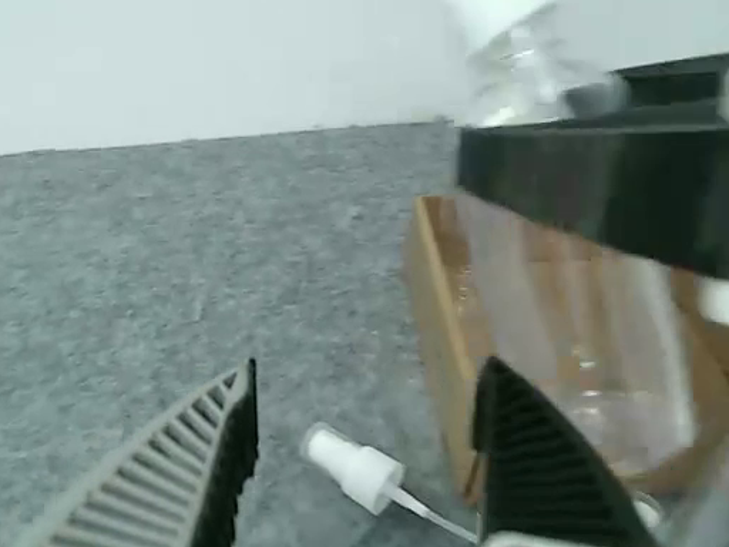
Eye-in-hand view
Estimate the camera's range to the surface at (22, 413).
~0.328 metres
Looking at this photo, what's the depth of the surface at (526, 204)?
~0.126 metres
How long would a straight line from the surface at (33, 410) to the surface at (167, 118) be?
~0.317 metres
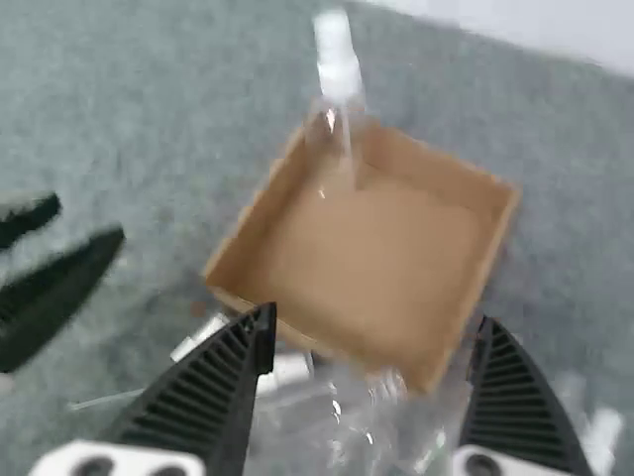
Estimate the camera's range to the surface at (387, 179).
~0.425 metres
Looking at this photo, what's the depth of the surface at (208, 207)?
~0.414 metres
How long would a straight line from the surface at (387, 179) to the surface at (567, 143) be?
~0.206 metres
